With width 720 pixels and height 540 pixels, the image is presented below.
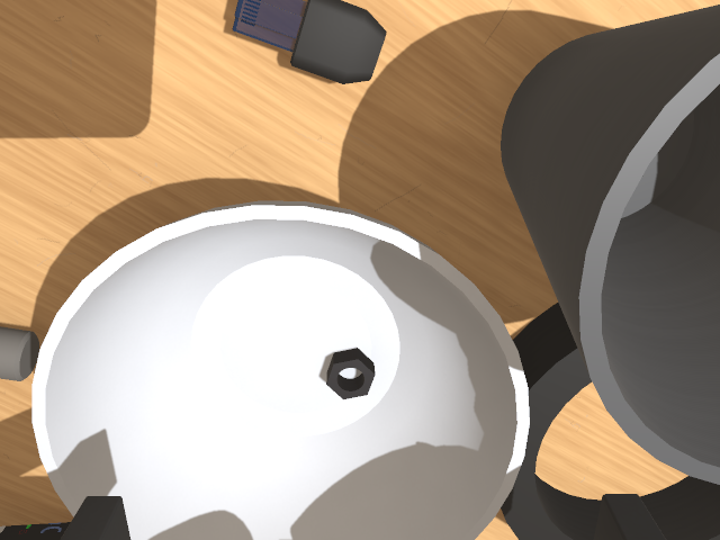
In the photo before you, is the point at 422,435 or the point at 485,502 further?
the point at 422,435

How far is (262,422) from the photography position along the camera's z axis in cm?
19.6

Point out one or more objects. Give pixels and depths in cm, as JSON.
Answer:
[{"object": "bowl", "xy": [248, 398], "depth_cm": 19.3}, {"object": "cup", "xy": [665, 231], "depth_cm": 16.0}, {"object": "nut", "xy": [353, 384], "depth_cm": 18.8}, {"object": "plug", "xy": [316, 35], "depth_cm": 14.3}]

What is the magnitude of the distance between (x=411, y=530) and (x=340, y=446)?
34 millimetres

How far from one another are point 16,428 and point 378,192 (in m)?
0.140

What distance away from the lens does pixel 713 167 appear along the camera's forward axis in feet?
0.513

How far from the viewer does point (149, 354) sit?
0.175m

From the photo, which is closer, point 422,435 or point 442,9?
point 442,9

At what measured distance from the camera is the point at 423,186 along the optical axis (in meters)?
0.172

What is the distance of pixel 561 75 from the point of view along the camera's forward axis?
0.128 meters

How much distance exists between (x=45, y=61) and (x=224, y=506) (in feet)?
0.436

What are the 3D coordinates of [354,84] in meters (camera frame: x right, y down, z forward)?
(-0.001, -0.048, 0.160)

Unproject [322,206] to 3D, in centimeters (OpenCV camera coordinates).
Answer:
(-0.8, -1.4, 13.1)

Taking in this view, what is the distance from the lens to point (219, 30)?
15.4 centimetres

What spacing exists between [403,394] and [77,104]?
4.80 inches

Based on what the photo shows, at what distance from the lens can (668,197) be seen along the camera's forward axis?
0.549ft

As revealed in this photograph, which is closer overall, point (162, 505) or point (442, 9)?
point (442, 9)

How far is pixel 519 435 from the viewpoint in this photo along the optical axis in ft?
0.492
